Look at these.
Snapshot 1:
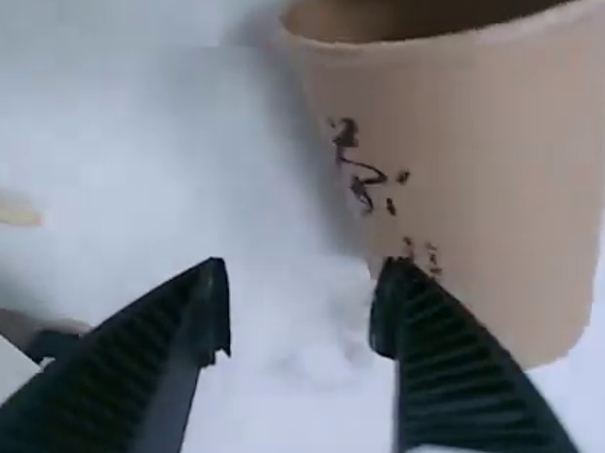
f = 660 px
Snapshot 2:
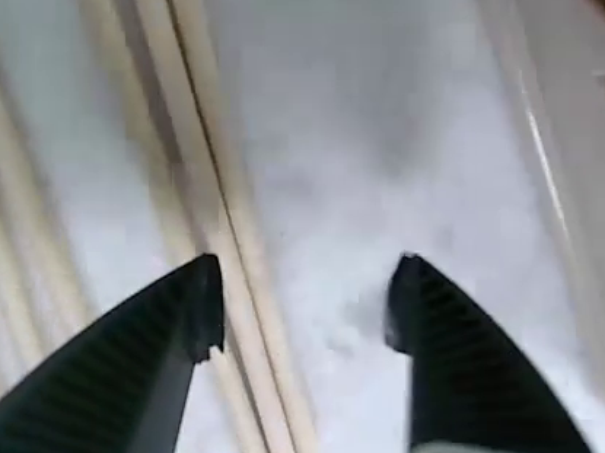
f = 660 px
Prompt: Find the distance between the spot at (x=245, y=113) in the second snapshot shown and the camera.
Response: 0.165 metres.

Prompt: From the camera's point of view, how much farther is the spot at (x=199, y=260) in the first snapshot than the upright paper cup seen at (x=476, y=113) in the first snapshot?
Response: 0.073 metres.

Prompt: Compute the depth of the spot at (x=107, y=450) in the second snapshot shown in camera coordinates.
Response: 0.086 metres.

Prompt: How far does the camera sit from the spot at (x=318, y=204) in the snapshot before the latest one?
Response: 0.203 metres.

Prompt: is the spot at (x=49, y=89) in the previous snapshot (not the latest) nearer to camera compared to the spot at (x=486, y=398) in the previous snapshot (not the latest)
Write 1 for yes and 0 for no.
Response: 0

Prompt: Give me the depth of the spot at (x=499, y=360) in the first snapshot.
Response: 0.104 metres.

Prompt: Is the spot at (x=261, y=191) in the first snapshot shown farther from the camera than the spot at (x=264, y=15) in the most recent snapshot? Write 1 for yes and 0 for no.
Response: 1

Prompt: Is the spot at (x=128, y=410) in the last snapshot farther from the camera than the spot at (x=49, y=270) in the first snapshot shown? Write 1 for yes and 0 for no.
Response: 0

